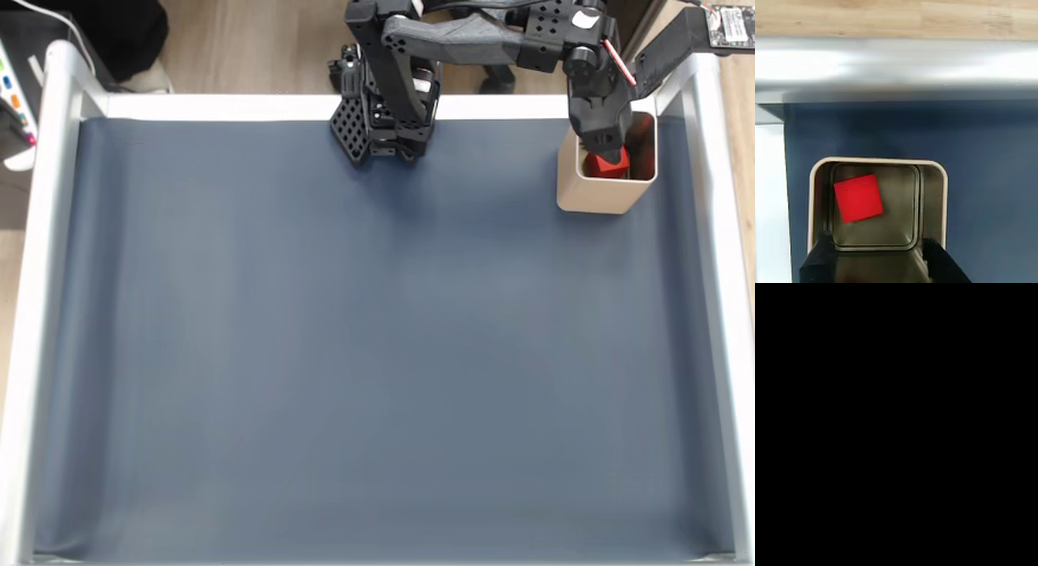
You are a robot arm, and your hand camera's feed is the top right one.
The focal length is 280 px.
How wide must the gripper open to fit around the red cube at pixel 856,197 in cm? Return JSON.
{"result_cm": 3.4}

what is distance of the red cube at pixel 856,197 to the camera
(Unit: cm) Return JSON.
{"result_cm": 21.9}

